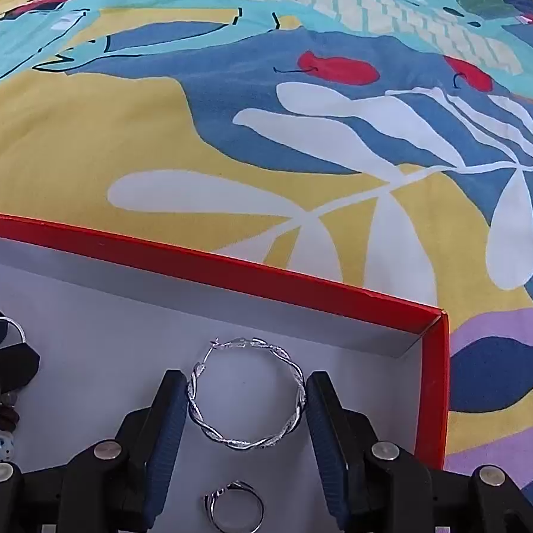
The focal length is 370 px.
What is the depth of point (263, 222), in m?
0.153
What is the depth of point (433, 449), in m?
0.087
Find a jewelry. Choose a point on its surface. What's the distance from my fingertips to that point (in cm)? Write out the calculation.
Where the fingertips would meet: at (249, 389), depth ≈ 12.9 cm
Jewelry: at (279, 353), depth ≈ 12.5 cm
Ahead = object depth − fingertip depth = 12.5 − 12.9 = -0.4 cm
Right of the fingertips ≈ 1.0 cm
Down from the fingertips ≈ -1.4 cm
Straight-line distance = √(ahead² + right² + down²) = √((-0.4)² + 1.0² + (-1.4)²) = 1.8 cm
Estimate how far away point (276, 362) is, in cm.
12.5
